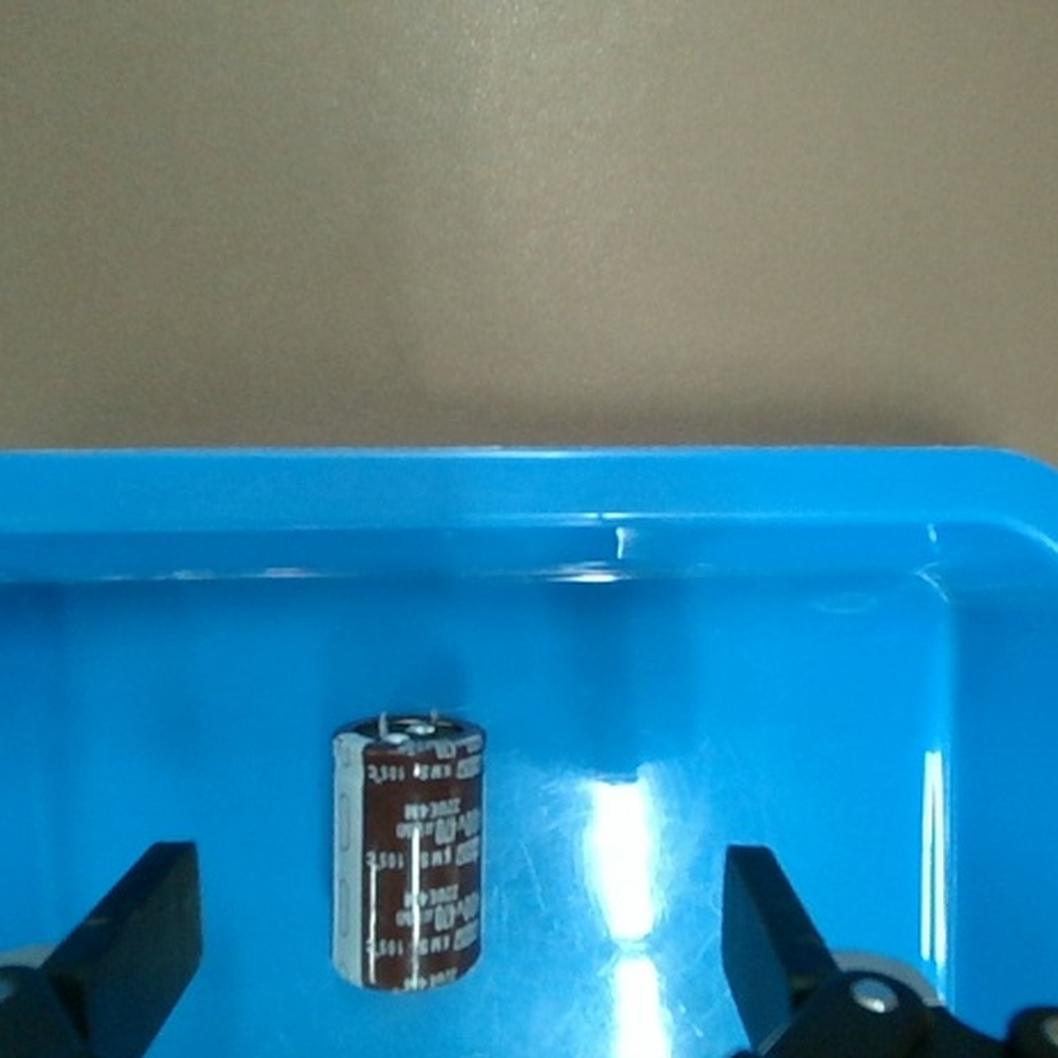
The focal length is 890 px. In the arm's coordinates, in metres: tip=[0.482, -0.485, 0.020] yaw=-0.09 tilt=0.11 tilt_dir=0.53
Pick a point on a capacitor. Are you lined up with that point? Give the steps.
Capacitor: at (408, 850)
Spot straight below the gripper: (461, 891)
Gap right in the picture ≈ -0.009 m
Gap up in the picture ≈ 0.009 m
Picture right, in the arm's axes = (cos(yaw), sin(yaw)) = (cos(-0.09), sin(-0.09)) = (0.996, -0.090)
Picture up, in the arm's axes = (-sin(yaw), cos(yaw)) = (0.090, 0.996)
Move = gap right * picture right + gap up * picture up = -0.009 * (0.996, -0.090) + 0.009 * (0.090, 0.996) = (-0.008, 0.010) m
Target = tip + move = (0.482, -0.485) + (-0.008, 0.010) = (0.474, -0.475) m
Distance to move = sqrt((-0.008)^2 + 0.010^2) = 0.013 m
Lined up (within 0.02 m)? 0.013 < 0.02, so yes
